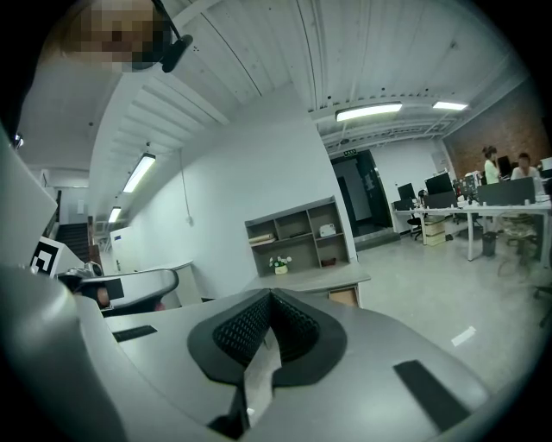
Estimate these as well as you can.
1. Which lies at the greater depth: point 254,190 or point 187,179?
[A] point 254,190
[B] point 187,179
B
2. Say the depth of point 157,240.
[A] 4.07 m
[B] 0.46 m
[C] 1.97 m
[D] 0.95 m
C
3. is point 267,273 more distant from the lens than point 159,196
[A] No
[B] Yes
A
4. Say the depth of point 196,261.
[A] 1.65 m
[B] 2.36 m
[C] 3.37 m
A
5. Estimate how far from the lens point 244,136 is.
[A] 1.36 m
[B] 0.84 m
A
